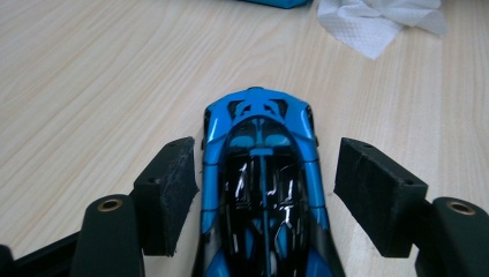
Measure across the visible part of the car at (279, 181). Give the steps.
True size: about 6.2 cm
Opposite edges: (202, 181), (321, 181)
Size in pixels = 321 - 202 = 119 px
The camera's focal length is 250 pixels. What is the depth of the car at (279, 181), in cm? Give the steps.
Distance = focal length * true size / size in pixels = 250 * 6.2 / 119 = 13.0 cm
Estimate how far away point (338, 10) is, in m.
0.243
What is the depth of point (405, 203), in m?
0.068
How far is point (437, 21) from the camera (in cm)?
22.9
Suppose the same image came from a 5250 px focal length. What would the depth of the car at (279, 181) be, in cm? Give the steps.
Distance = focal length * true size / size in pixels = 5250 * 6.2 / 119 = 273.5 cm
